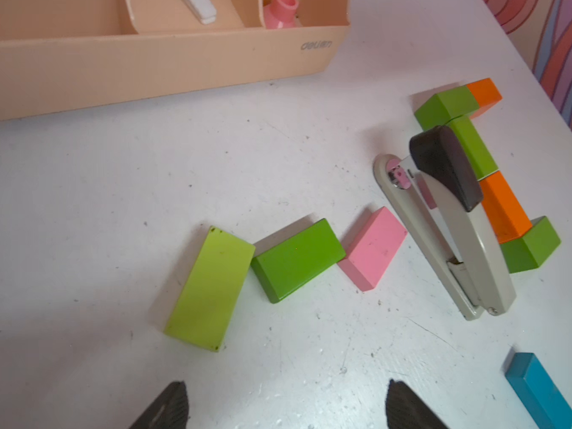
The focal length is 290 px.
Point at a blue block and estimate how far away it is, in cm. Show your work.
Location: (539, 396)
Edges: (525, 408), (557, 387)
Size in the image = sqrt((557 - 525)^2 + (408 - 387)^2) = 38 px
Real size ≈ 3.0 cm
Distance = focal length * real size / size in the image = 290 * 3.0 / 38 = 22.9 cm
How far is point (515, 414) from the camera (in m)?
0.228
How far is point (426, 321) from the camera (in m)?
0.221
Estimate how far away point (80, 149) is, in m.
0.162
